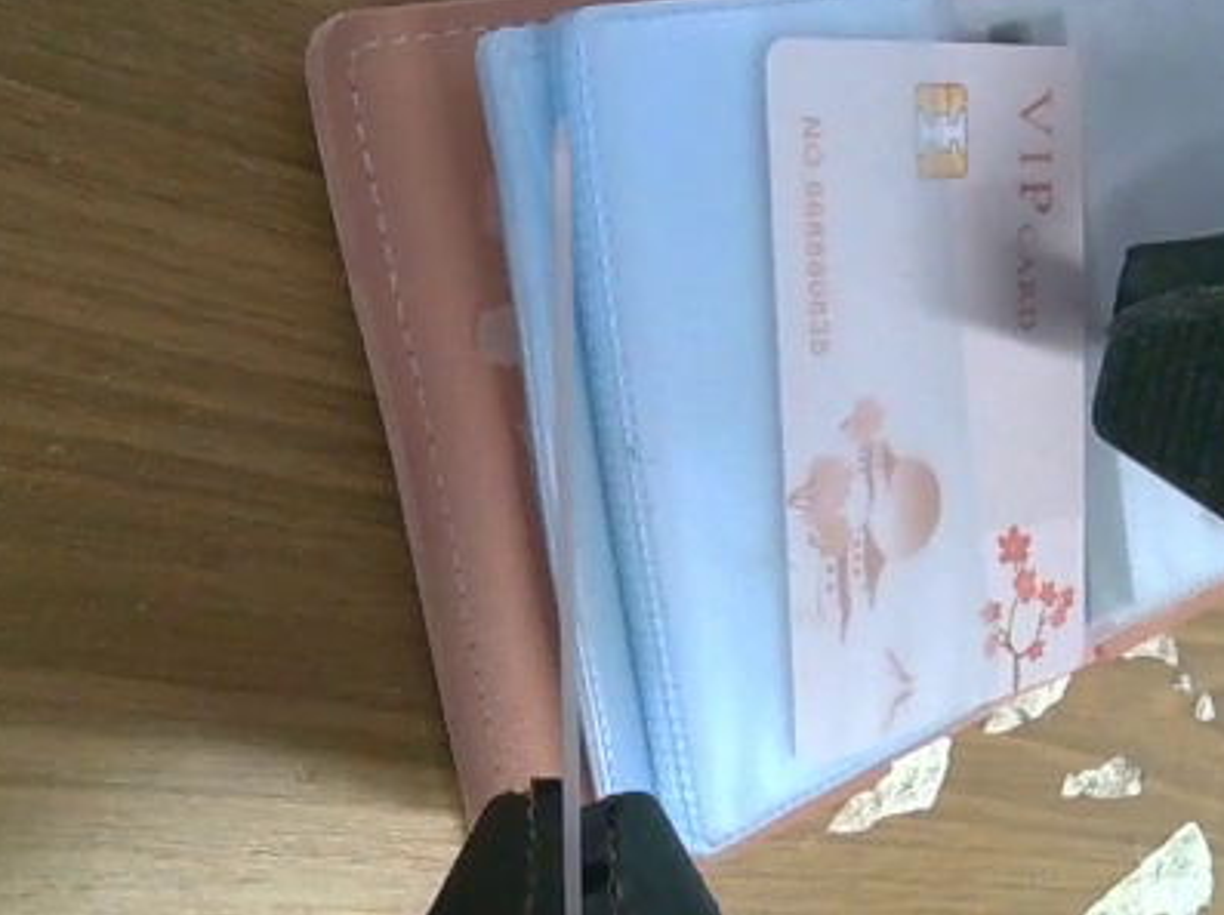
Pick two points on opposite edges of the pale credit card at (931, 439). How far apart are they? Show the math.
True span ~ 8.6 cm
Edges: (923, 44), (938, 731)
Span in pixels = sqrt((938 - 923)**2 + (731 - 44)**2) = 687 px
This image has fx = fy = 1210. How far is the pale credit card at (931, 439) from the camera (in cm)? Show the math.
Depth = focal length * true span / span in pixels = 1210 * 8.6 / 687 = 15.1 cm
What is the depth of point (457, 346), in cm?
12.6
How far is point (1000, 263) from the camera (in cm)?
15.4
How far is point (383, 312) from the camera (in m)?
0.125
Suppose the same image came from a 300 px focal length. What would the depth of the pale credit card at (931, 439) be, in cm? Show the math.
Depth = focal length * true span / span in pixels = 300 * 8.6 / 687 = 3.8 cm
